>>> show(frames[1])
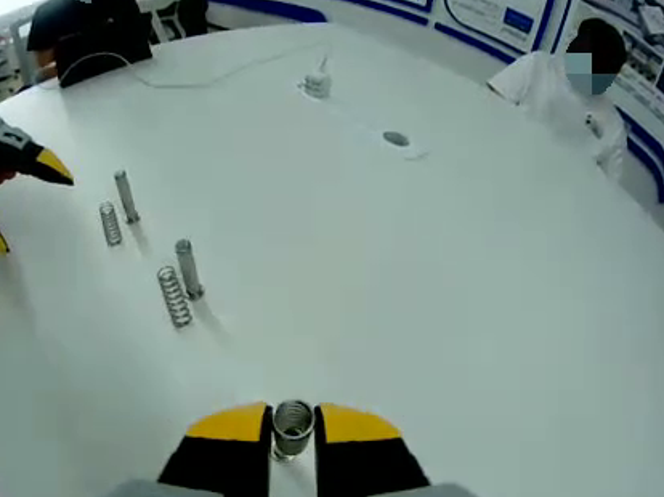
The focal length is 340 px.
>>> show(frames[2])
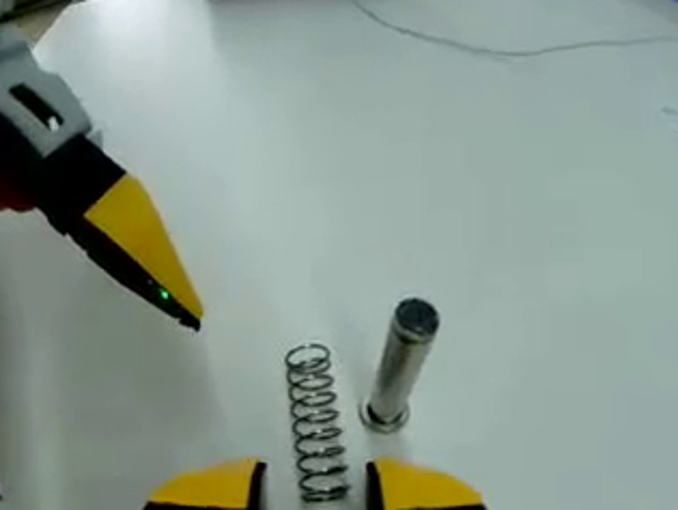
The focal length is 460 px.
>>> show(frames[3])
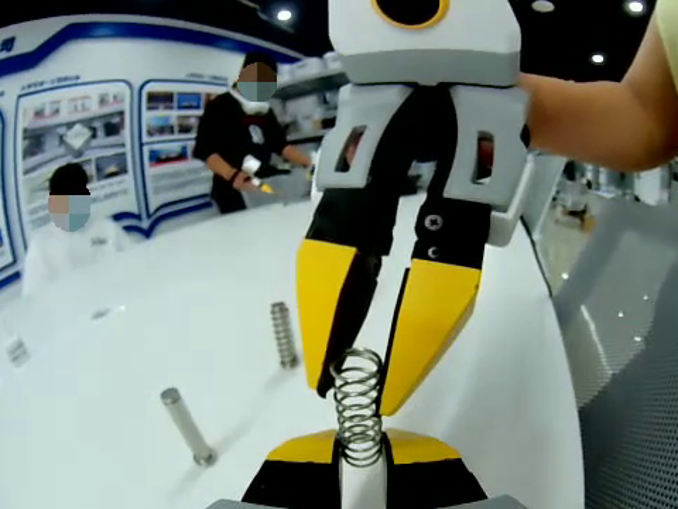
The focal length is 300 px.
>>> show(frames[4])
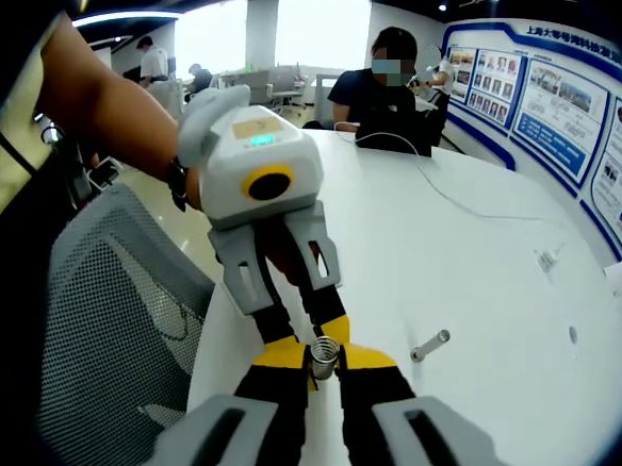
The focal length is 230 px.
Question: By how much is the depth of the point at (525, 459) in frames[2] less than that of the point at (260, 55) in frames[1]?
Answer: 20.8 inches

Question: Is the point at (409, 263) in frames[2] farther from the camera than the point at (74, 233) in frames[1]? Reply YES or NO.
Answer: NO

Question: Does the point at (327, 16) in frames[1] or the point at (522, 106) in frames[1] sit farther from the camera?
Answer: The point at (327, 16) in frames[1]

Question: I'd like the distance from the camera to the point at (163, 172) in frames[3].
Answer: 80.3 inches

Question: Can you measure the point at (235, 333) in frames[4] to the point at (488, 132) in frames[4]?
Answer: 136.6 inches

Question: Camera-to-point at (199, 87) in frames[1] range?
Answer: 20.1 inches

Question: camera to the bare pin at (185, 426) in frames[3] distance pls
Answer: 5.2 inches

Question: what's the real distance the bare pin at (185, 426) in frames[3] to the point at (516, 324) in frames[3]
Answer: 12.4 inches

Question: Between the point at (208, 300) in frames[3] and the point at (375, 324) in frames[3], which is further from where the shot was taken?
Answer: The point at (208, 300) in frames[3]

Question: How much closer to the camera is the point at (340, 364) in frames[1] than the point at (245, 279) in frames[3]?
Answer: 8.8 inches

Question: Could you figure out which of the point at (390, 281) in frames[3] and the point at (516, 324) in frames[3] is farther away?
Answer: The point at (390, 281) in frames[3]

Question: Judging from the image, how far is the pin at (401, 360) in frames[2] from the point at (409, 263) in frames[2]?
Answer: 3.5 inches

